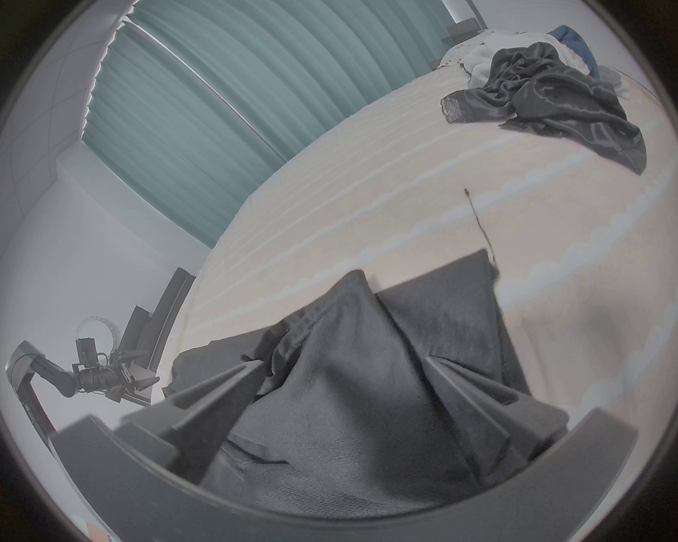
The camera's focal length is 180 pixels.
Input: Need the closer of pixel <251, 137> and pixel <302, 262> to the camera. Answer in JSON.
Output: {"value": "pixel <302, 262>"}
Input: What's the range from the camera to pixel <293, 126> (centimetres)? Answer in JSON.
Output: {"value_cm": 116}
Input: What is the Euclidean distance between pixel <263, 223> and pixel <293, 126> (centimetres)? Answer in JSON.
Output: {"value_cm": 120}
Input: I need to know which of pixel <416, 230> and pixel <238, 327> is farther from the camera. Answer in JSON.
Output: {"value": "pixel <238, 327>"}
